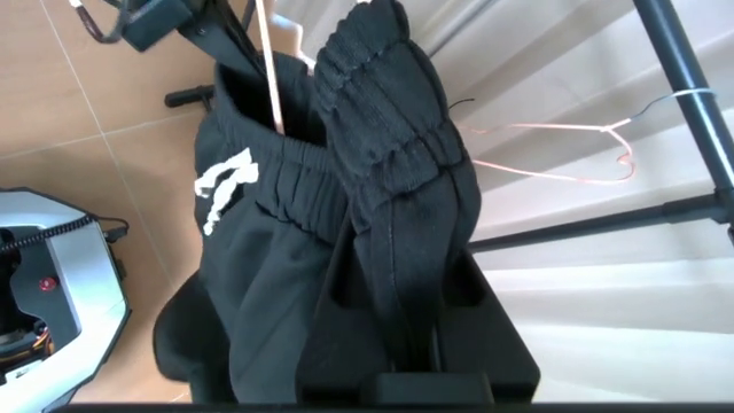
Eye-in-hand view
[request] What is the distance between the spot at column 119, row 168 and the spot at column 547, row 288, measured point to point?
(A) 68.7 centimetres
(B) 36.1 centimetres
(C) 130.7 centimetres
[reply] (C)
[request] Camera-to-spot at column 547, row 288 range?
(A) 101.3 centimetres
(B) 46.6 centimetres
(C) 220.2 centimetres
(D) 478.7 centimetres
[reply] (A)
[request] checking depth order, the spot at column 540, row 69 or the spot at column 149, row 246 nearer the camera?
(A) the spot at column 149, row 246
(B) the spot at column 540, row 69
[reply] (B)
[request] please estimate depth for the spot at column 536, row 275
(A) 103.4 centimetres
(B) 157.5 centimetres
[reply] (A)
